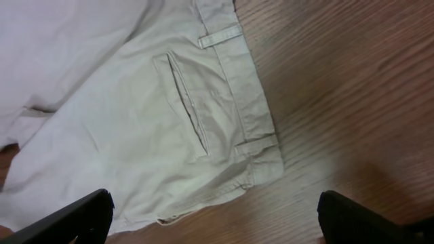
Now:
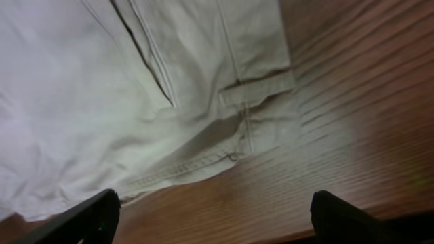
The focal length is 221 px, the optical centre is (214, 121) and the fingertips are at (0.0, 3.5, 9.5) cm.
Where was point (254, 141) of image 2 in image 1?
[256, 175]
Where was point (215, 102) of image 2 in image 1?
[232, 152]
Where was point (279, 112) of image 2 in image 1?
[269, 157]
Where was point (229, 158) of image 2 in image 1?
[241, 187]
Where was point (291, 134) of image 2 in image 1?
[278, 171]
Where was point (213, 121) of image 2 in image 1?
[231, 164]
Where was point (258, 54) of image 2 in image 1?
[256, 125]
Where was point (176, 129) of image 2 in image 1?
[208, 168]
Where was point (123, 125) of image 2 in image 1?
[175, 167]
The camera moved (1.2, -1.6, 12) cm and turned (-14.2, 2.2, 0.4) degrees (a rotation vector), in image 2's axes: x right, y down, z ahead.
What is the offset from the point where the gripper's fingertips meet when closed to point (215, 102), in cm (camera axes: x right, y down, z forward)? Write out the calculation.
Match in image 1: (232, 152)
Lens distortion: small
Corrected for the turn = (232, 152) rotated by (14.2, -2.2, -0.4) degrees = (223, 97)
Shift in x = 223 - 215 = 8 px, too small to triangulate
Depth by eye ~ 17.1 cm
Right of the camera = (x - centre x) * depth / focal length = (215 - 214) * 17.1 / 221 = 0.1 cm
Down from the camera = (y - centre y) * depth / focal length = (102 - 121) * 17.1 / 221 = -1.5 cm
Offset = (right, down, depth) - fingertips = (0.1, -1.5, 17.1) - (0.0, 3.5, 9.5) = (0.1, -5.0, 7.6) cm
If I closed now, would that point be between the fingertips? no
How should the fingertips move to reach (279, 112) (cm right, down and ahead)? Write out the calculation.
Match in image 1: (269, 157)
Lens distortion: small
Corrected for the turn = (269, 157) rotated by (14.2, -2.2, -0.4) degrees = (260, 101)
Shift in x = 260 - 279 = -19 px
Pixels from centre = 260 - 214 = 46 px
Depth = (focal length * move right - pixels from centre * move ahead) / shift = (221 * 1.2 - 46 * 12) / (-19) = (265.2 - 552) / (-19) = -286.8 / (-19) = 15.1 cm
Right of the camera = (x - centre x) * depth / focal length = (279 - 214) * 15.1 / 221 = 4.4 cm
Down from the camera = (y - centre y) * depth / focal length = (112 - 121) * 15.1 / 221 = -0.6 cm
Offset = (right, down, depth) - fingertips = (4.4, -0.6, 15.1) - (0.0, 3.5, 9.5) = (4.4, -4.1, 5.6) cm
If I closed now, would that point be between the fingertips? no
